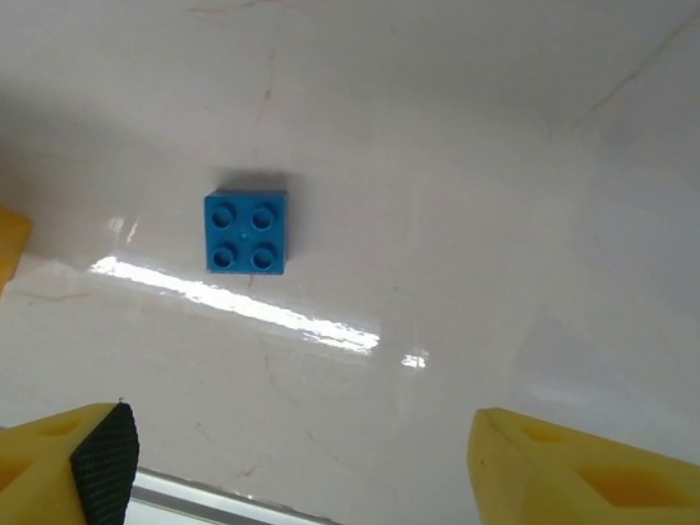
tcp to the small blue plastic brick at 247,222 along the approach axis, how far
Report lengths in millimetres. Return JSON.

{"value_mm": 111}

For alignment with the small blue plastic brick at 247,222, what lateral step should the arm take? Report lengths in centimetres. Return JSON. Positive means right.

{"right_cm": -2.1}

